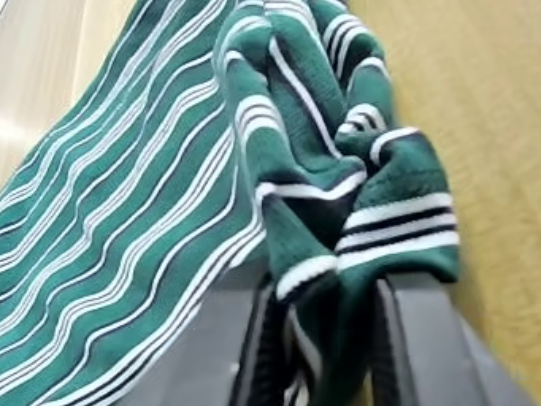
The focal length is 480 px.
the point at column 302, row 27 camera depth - 0.12 meters
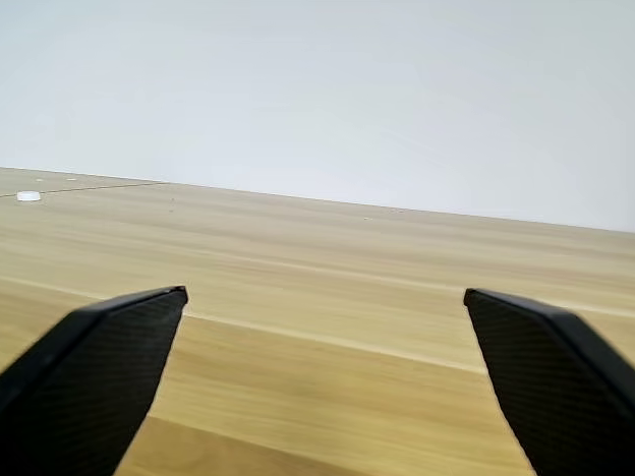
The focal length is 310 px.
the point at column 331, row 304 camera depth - 0.25 meters
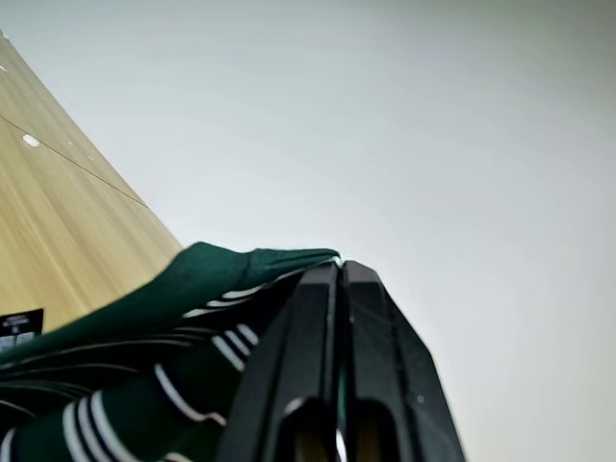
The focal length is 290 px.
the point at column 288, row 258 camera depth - 0.09 meters
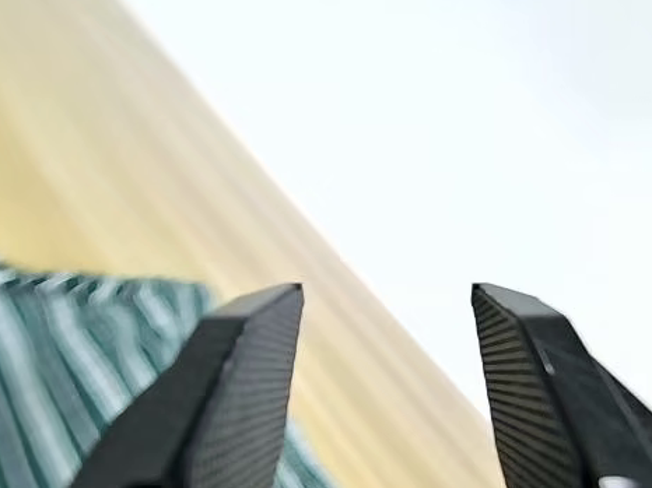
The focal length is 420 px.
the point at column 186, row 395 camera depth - 0.06 meters
